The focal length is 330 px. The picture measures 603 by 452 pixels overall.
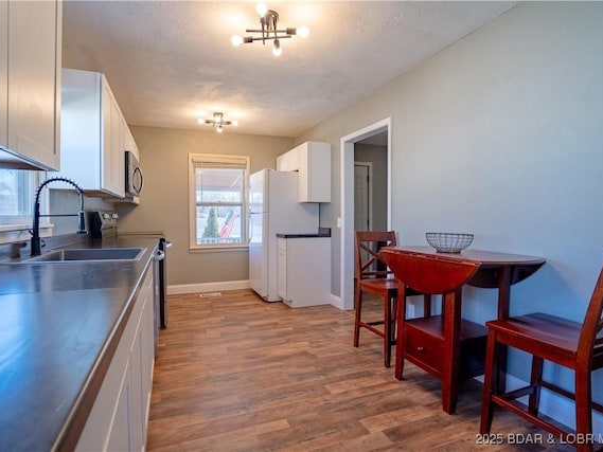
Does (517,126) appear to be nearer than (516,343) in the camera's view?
No

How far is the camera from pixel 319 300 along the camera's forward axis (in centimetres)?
426

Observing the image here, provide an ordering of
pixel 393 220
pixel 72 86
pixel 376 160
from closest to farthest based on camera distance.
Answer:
1. pixel 72 86
2. pixel 393 220
3. pixel 376 160

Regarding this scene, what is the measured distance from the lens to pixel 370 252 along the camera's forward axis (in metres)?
3.08

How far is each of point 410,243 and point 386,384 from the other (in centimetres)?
125

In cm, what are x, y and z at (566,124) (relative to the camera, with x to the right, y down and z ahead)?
(146, -56, 186)

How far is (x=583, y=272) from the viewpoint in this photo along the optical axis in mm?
1793

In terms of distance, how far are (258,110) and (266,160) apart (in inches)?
50.0

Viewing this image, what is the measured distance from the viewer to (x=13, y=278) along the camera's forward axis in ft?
3.64

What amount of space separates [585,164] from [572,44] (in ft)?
2.18

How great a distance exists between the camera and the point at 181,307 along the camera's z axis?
13.2ft

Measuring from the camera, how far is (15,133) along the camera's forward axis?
1001 mm

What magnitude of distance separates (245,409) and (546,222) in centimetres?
207

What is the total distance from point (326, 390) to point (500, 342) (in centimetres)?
107

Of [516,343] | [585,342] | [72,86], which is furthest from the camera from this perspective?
[72,86]

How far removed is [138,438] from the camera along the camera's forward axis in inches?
46.3

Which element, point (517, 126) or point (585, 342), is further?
point (517, 126)

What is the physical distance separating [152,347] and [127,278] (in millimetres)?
1049

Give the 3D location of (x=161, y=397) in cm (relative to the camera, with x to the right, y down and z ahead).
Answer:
(-88, 108, 201)

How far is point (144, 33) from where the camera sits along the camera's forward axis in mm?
2269

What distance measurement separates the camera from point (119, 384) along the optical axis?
79 centimetres

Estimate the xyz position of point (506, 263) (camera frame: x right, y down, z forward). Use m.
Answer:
(1.07, 0.19, 1.75)
